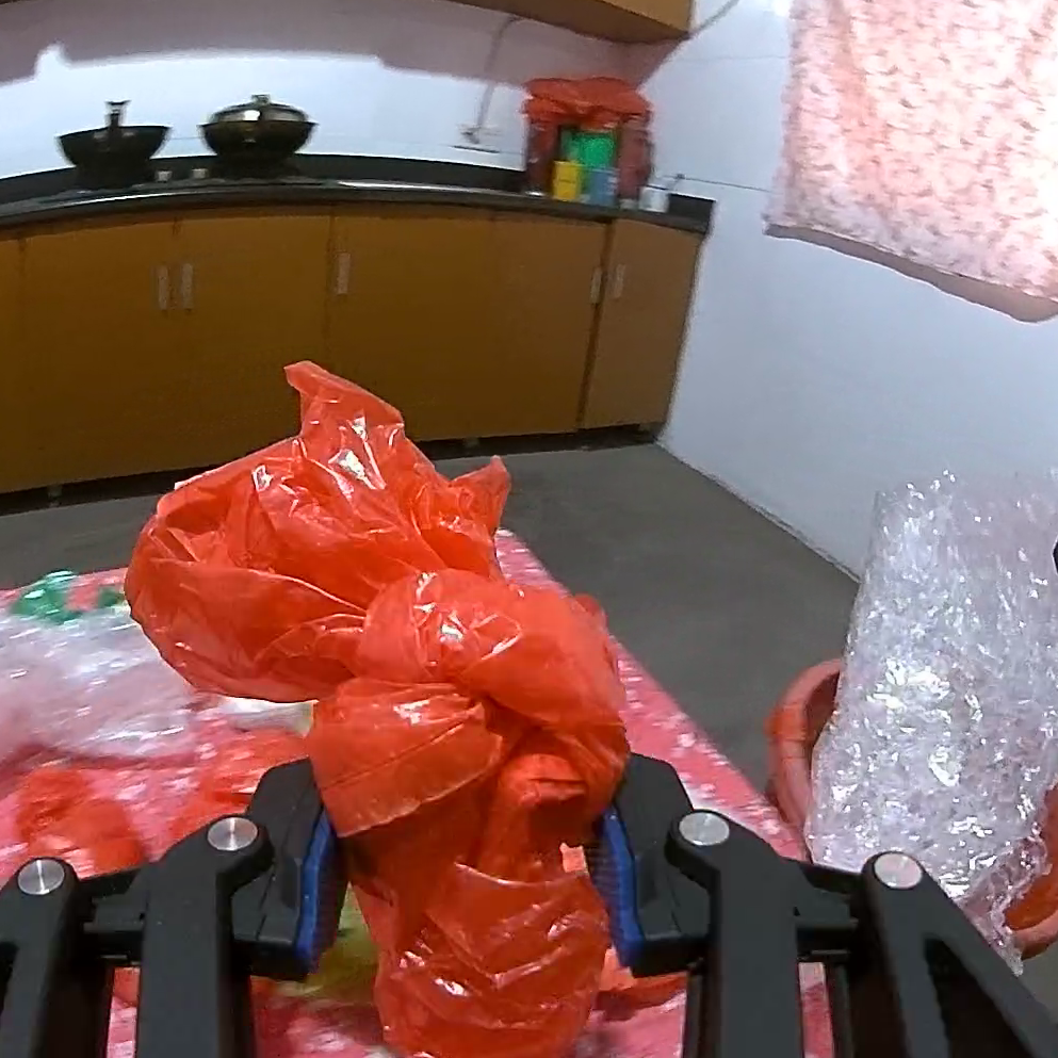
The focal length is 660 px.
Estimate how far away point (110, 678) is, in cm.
30.2
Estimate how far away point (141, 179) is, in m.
1.343
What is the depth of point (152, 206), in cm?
121.1
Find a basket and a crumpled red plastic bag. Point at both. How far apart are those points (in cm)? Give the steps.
Basket: at (804, 703), depth ≈ 38.6 cm
Crumpled red plastic bag: at (410, 661), depth ≈ 8.4 cm
Gap across the image ≈ 24.6 cm
Depth gap = 38.6 − 8.4 = 30.2 cm
Total distance = √(gap across the image² + depth gap²) = √(24.6² + 30.2²) = 39.0 cm
